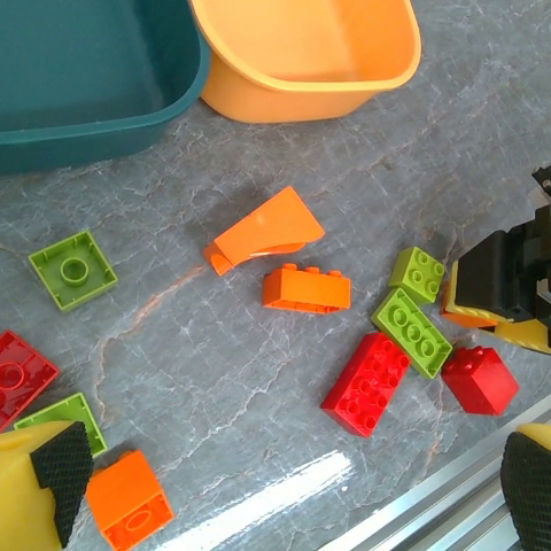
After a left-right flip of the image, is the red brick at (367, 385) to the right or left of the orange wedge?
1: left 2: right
1
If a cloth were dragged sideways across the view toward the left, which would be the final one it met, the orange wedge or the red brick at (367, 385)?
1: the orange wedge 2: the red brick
1
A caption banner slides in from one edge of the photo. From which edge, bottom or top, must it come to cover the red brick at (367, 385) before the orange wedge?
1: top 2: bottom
2
